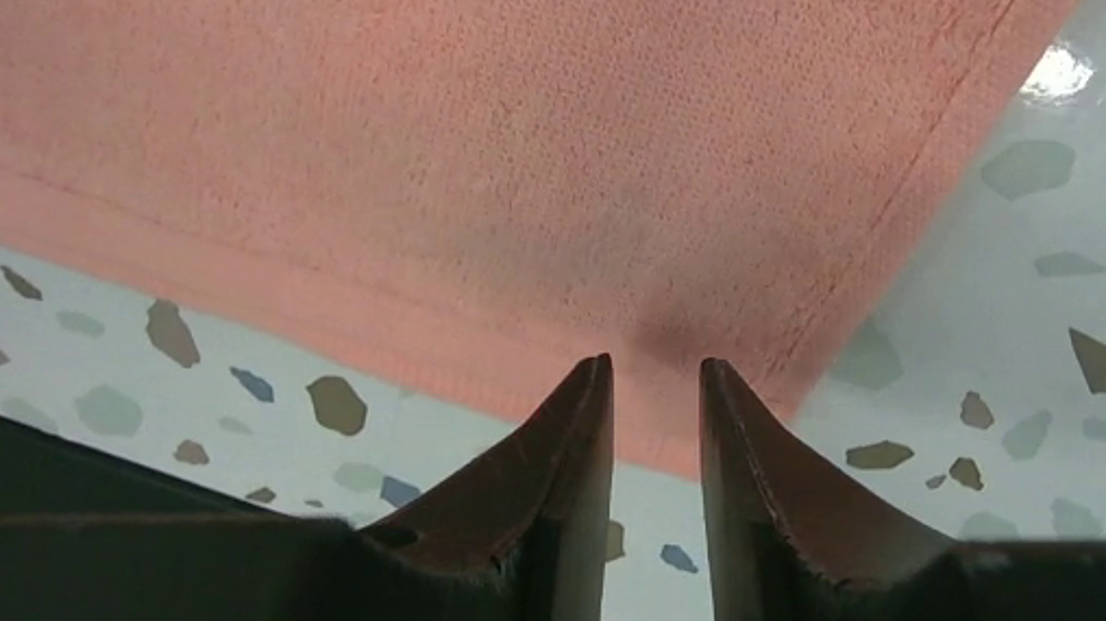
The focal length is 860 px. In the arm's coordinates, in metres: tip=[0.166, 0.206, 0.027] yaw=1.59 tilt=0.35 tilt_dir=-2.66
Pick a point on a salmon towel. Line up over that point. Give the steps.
Salmon towel: pixel (462, 66)
Where the gripper would land: (669, 321)
Offset right in the image ≈ -0.034 m
Offset up in the image ≈ 0.049 m
Image right, in the arm's axes = (cos(yaw), sin(yaw)) = (cos(1.59), sin(1.59)) = (-0.019, 1.000)
Image up, in the arm's axes = (-sin(yaw), cos(yaw)) = (-1.000, -0.019)
Move = offset right × image right + offset up × image up = -0.034 × (-0.019, 1.000) + 0.049 × (-1.000, -0.019) = (-0.048, -0.035) m
New position = tip + move = (0.166, 0.206) + (-0.048, -0.035) = (0.118, 0.171) m
Distance to move = √((-0.048)² + (-0.035)²) = 0.059 m
Lined up to begin with (within 0.02 m)? 0.059 ≥ 0.02, so no
